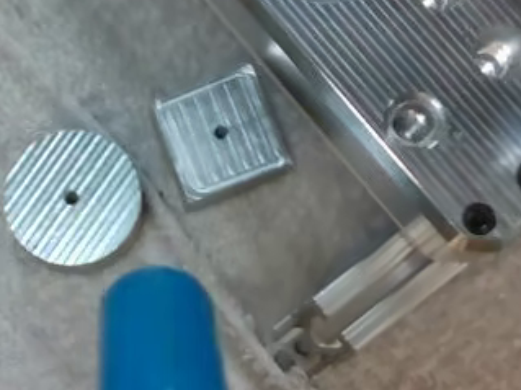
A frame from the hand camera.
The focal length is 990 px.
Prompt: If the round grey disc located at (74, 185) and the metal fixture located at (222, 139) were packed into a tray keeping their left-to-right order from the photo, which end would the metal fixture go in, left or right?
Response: right

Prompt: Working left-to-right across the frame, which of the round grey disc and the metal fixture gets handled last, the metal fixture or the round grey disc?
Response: the metal fixture

